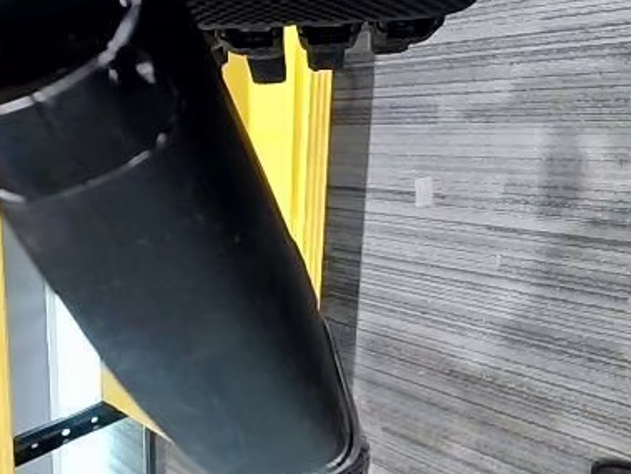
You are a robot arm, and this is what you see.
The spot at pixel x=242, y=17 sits 8.2 cm from the camera.
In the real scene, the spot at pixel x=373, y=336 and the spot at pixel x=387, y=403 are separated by 10.4 cm, point to point.
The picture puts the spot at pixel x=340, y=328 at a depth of 83.4 cm.
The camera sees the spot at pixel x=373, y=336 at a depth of 80.1 cm.
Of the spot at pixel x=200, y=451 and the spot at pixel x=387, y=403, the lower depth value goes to the spot at pixel x=200, y=451.
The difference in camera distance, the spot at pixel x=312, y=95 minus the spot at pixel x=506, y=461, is -12.2 cm.
